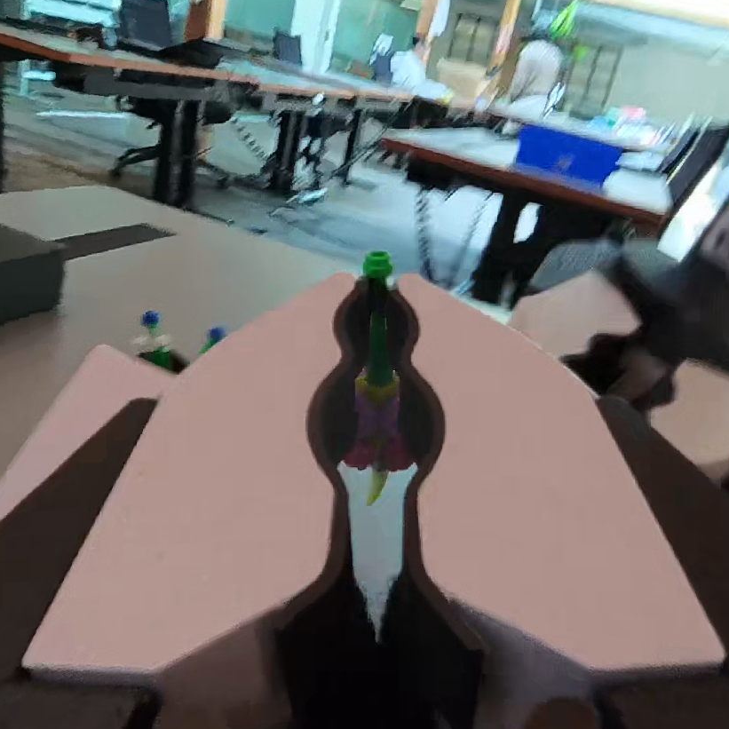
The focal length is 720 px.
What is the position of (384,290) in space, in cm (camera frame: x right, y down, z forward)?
(0.4, -1.4, 12.5)

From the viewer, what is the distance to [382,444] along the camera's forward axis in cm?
15.2

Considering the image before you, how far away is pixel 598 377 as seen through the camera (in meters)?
0.23

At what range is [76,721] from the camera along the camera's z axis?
0.06 m

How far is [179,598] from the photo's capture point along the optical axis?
0.07 metres

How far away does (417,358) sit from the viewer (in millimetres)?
103

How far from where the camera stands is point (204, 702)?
0.07 meters

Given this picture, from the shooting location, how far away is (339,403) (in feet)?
0.32

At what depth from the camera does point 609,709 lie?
0.203 ft

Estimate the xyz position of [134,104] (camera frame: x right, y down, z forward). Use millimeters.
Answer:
(-1213, -1393, 3735)

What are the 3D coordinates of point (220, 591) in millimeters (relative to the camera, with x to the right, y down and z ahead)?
(-14, 22, 71)

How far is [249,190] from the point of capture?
441.4 cm
